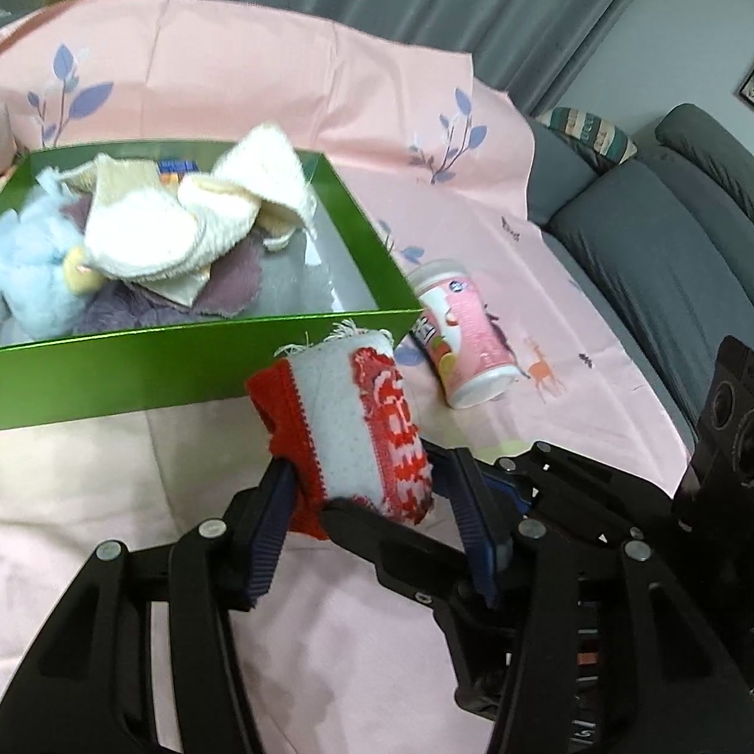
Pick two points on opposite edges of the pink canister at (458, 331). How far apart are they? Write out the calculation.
Actual span ~ 5.5 cm
Edge pixels: (423, 349), (489, 316)
Span in pixels = sqrt((489 - 423)**2 + (349 - 316)**2) = 74 px
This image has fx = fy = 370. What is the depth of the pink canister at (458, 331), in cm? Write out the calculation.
Depth = focal length * actual span / span in pixels = 370 * 5.5 / 74 = 27.5 cm
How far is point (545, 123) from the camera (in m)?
0.814
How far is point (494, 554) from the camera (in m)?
0.068
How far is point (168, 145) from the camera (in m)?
0.213
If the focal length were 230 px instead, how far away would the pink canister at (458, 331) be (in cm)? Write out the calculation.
Depth = focal length * actual span / span in pixels = 230 * 5.5 / 74 = 17.1 cm
